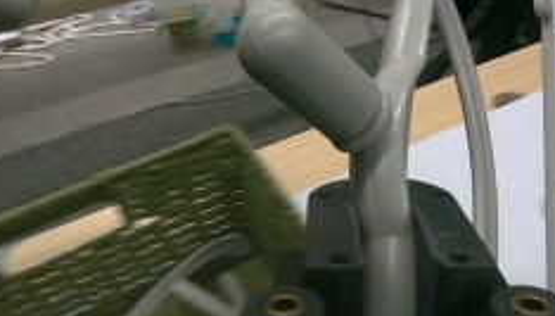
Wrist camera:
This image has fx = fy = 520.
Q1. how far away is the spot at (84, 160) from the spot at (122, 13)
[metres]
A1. 0.920 metres

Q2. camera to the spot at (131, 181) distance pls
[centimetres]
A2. 35.4 centimetres

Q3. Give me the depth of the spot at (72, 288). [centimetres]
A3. 37.8 centimetres

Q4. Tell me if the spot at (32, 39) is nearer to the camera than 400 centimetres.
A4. Yes

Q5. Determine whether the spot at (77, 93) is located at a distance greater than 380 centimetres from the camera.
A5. No

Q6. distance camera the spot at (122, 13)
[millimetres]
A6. 2262 millimetres

